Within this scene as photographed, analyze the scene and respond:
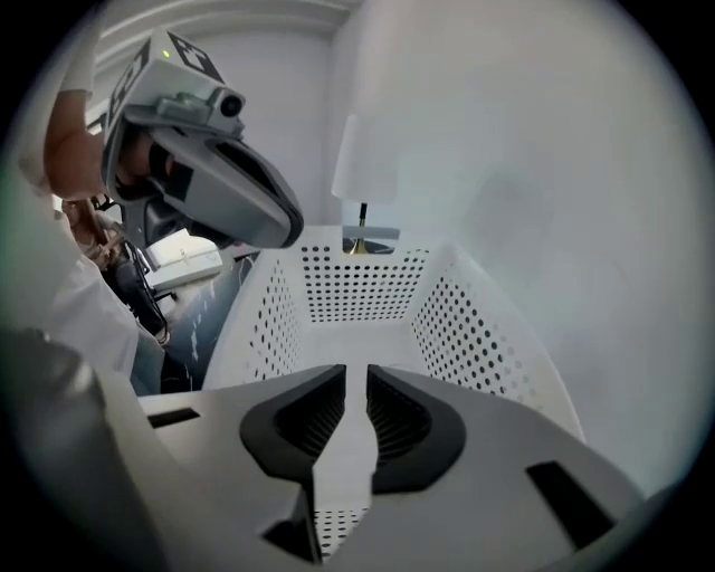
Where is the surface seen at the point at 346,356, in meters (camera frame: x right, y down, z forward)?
(-0.022, 0.139, 0.308)

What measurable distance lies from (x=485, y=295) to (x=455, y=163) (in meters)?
0.43

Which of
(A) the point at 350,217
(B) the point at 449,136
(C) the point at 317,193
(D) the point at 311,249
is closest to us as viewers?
(D) the point at 311,249

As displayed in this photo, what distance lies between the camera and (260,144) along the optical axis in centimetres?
96.9

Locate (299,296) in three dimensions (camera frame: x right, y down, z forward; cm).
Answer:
(-10.0, 2.1, 27.9)

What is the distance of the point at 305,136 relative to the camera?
1080mm

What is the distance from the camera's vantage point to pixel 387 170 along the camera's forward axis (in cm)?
30.9

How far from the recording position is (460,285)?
0.709 ft

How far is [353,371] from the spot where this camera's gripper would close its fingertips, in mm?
213

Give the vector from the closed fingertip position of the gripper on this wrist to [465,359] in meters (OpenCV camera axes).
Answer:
(0.156, 0.052, 0.095)

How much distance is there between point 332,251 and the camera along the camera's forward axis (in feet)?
0.78

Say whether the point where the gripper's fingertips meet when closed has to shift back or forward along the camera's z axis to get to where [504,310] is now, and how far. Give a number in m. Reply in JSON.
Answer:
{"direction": "forward", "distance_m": 0.042}

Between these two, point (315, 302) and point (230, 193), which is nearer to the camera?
point (230, 193)

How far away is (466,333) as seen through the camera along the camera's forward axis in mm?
203

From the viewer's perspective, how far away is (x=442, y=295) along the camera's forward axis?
0.837 ft

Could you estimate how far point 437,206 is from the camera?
48.2 cm

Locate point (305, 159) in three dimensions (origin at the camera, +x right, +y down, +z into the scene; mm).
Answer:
(-445, -1057, 1205)

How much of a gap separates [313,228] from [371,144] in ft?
0.77

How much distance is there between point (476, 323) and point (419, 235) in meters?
0.14

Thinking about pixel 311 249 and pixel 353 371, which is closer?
pixel 311 249

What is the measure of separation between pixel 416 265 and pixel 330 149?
50.67 inches

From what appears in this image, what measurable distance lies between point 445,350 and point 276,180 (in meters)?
0.30

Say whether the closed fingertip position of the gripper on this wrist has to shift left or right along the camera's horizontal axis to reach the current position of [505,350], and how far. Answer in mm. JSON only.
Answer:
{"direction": "right", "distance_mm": 167}

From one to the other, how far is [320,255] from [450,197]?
43.7 centimetres

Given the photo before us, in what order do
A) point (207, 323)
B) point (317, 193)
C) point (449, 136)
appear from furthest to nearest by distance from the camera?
point (317, 193)
point (449, 136)
point (207, 323)

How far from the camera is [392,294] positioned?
0.999 feet

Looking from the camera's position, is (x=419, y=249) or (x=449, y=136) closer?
(x=419, y=249)
